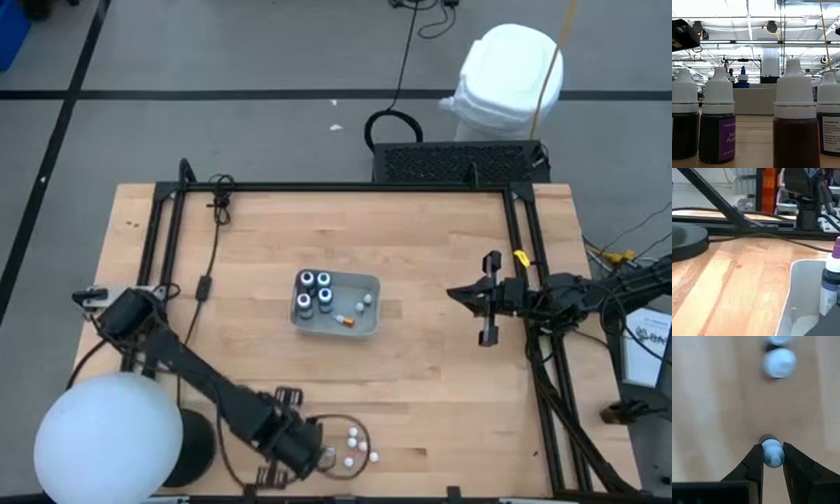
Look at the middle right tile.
the tray at (801, 292) depth (centimetres) = 45.0
the spot at (763, 195) vs the spot at (790, 229) closest = spot at (790, 229)
the spot at (715, 240) camera depth (centimetres) = 73.4
camera depth of the spot at (679, 329) (centimetres) = 45.6
point-to-point distance the spot at (714, 253)–the tray at (801, 292) (centimetres) = 26.8
